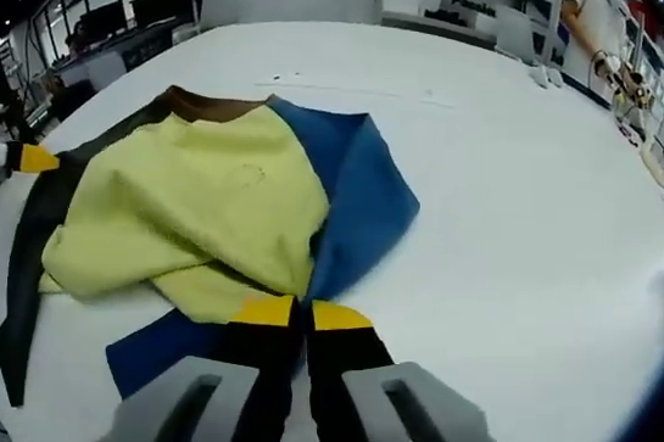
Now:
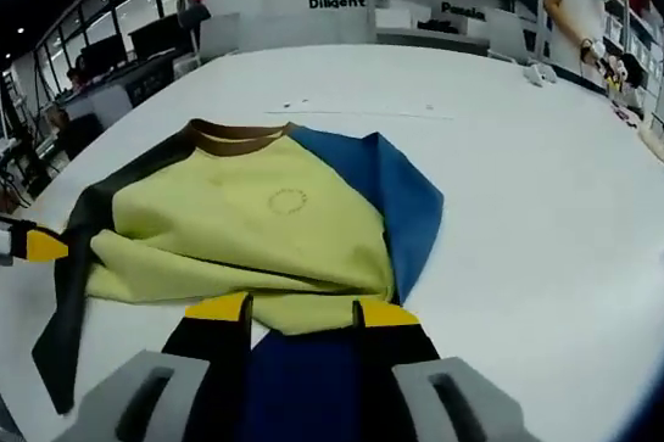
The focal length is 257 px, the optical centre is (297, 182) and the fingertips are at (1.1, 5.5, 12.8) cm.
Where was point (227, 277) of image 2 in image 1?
[164, 254]
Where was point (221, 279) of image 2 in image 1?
[159, 257]
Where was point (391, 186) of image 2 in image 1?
[356, 170]
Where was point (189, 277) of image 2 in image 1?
[131, 253]
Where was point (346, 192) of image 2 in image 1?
[304, 173]
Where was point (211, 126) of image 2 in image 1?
[191, 95]
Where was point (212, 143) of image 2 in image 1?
[188, 109]
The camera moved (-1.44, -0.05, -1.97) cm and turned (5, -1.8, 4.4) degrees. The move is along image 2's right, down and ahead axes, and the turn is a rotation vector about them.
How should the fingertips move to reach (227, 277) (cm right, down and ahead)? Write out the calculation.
Same point in image 1: (164, 254)
Lens distortion: too large to triangulate
Depth by eye: about 15.2 cm
Right of the camera: about -4.5 cm
Down from the camera: about 6.1 cm
Offset = (right, down, depth) - fingertips = (-4.5, 6.1, 15.2) - (1.1, 5.5, 12.8) = (-5.6, 0.6, 2.4) cm
Between the fingers? no
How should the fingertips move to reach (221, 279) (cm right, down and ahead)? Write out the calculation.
Same point in image 1: (159, 257)
Lens distortion: too large to triangulate
Depth by eye: about 15.2 cm
Right of the camera: about -4.9 cm
Down from the camera: about 6.3 cm
Offset = (right, down, depth) - fingertips = (-4.9, 6.3, 15.2) - (1.1, 5.5, 12.8) = (-6.0, 0.8, 2.4) cm
Between the fingers? no
